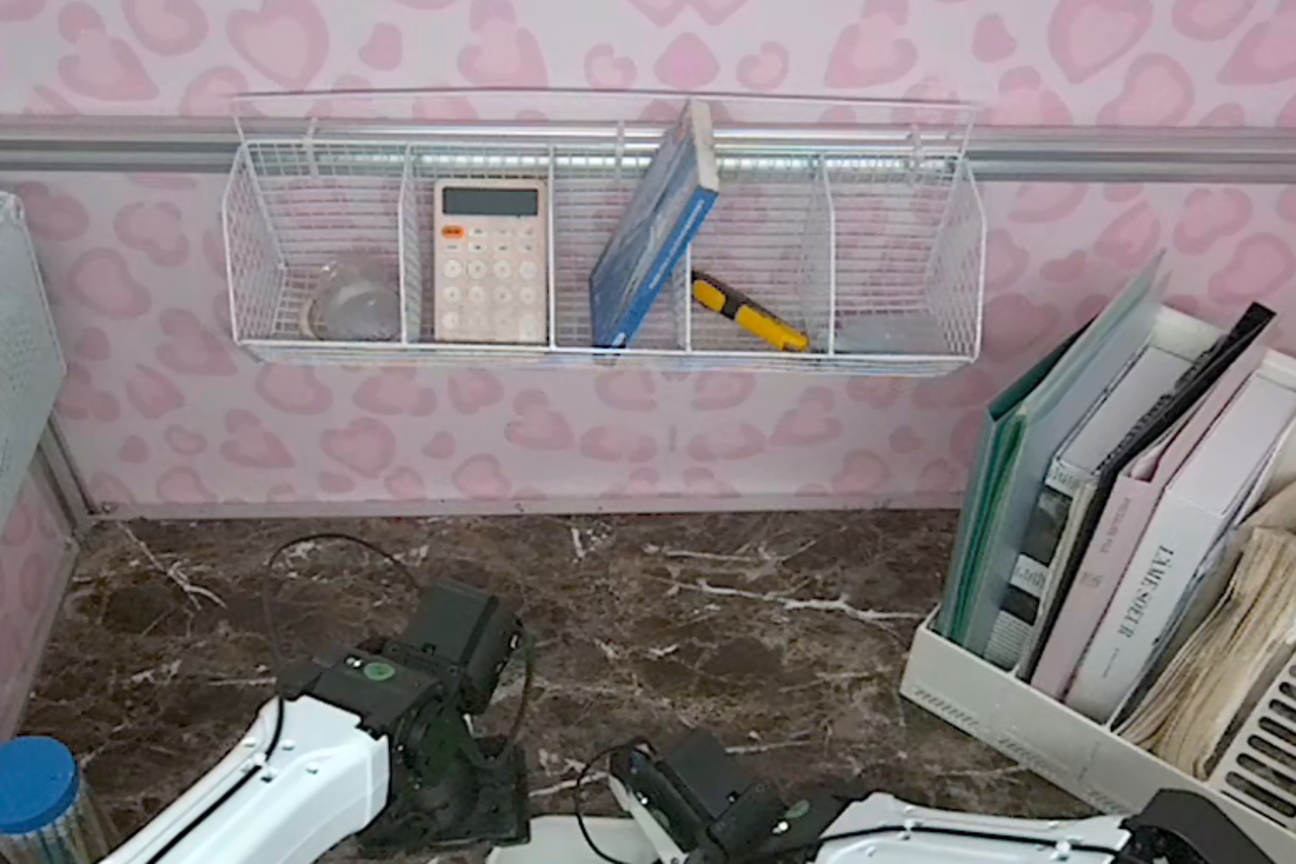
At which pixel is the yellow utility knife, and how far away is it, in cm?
(709, 294), 100.5 cm
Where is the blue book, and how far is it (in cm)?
(683, 182), 88.3 cm
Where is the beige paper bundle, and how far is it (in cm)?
(1288, 567), 88.2 cm
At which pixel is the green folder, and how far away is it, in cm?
(1024, 429), 84.7 cm
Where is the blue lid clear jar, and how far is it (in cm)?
(22, 789), 79.4 cm
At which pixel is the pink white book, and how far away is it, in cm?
(1198, 472), 88.7 cm
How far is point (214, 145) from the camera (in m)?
0.942
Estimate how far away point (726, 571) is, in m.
1.188
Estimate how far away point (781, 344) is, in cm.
98.0
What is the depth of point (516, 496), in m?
1.268
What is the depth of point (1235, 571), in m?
0.894
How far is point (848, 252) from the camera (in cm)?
103.0
